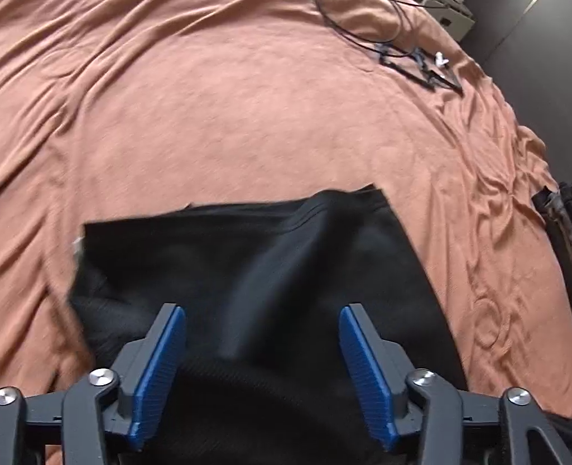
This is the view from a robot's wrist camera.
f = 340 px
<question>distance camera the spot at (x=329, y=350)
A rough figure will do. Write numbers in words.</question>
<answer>Eight inches</answer>
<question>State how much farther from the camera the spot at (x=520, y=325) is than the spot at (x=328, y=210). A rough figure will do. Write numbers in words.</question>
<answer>Two inches</answer>
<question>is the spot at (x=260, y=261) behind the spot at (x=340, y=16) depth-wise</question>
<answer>No</answer>
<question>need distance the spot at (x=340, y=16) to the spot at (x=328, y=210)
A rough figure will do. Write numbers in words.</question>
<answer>Fifteen inches</answer>
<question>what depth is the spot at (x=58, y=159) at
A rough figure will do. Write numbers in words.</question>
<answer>Eight inches</answer>
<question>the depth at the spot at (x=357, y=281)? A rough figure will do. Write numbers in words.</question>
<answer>Ten inches</answer>
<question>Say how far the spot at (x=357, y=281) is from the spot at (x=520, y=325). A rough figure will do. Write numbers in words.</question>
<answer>Nine inches</answer>
